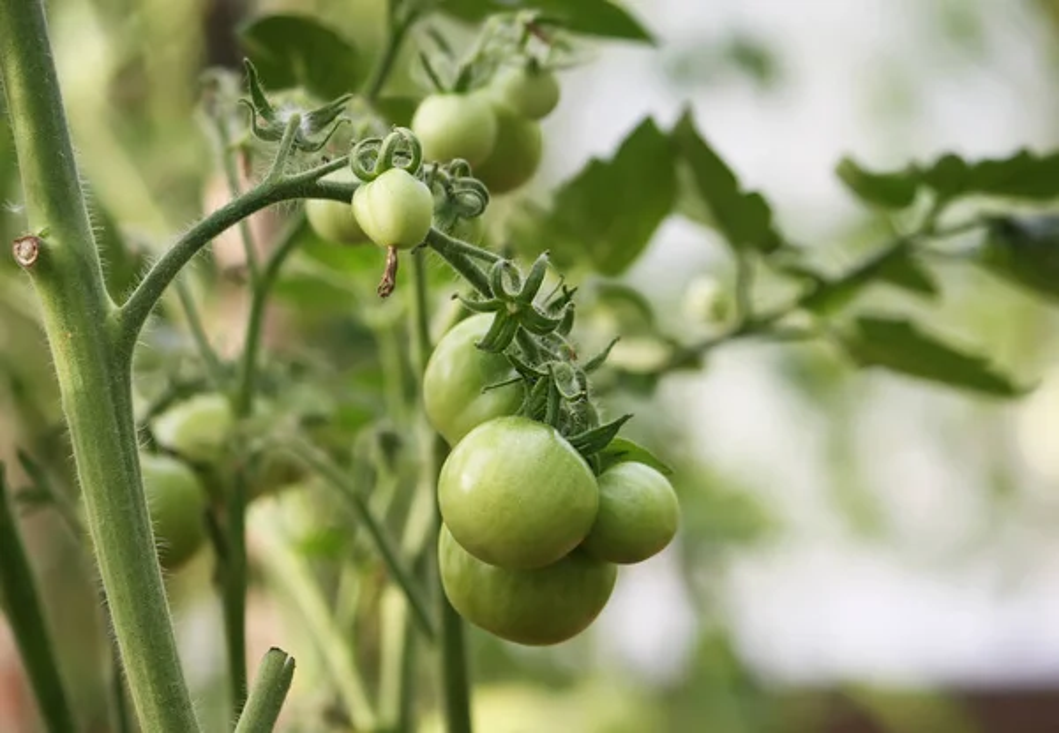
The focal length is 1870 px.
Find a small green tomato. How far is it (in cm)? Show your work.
Position in the image: (394, 209)
Edges: (357, 189), (429, 230)
Apparent size = sqrt((429 - 357)**2 + (230 - 189)**2) = 83 px
Real size ~ 2.3 cm
Depth = focal length * real size / apparent size = 1870 * 2.3 / 83 = 51.8 cm
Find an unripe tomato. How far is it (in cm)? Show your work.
Position in the image: (526, 594)
Edges: (442, 583), (606, 604)
Apparent size = sqrt((606 - 442)**2 + (604 - 583)**2) = 165 px
Real size ~ 4.9 cm
Depth = focal length * real size / apparent size = 1870 * 4.9 / 165 = 55.5 cm
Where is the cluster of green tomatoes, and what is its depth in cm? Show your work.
Position in the image: (530, 502)
Edges: (442, 340), (590, 622)
Apparent size = sqrt((590 - 442)**2 + (622 - 340)**2) = 318 px
Real size ~ 9.3 cm
Depth = focal length * real size / apparent size = 1870 * 9.3 / 318 = 54.7 cm
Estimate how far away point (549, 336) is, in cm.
55.5
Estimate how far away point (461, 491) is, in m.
0.530
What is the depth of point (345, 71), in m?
0.762
